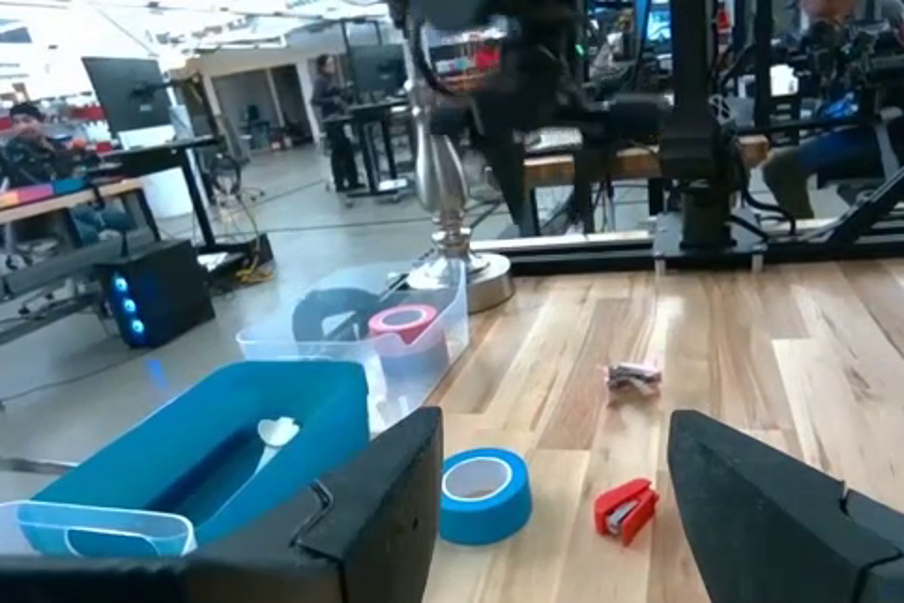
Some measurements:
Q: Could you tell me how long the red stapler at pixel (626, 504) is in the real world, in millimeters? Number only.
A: 42
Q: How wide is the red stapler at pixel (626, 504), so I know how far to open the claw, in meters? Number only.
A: 0.027
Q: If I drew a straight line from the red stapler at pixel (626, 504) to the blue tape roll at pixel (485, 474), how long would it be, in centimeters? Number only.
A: 8.8
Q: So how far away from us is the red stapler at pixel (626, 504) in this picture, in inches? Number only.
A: 13.8
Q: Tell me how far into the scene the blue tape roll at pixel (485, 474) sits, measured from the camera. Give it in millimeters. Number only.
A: 379
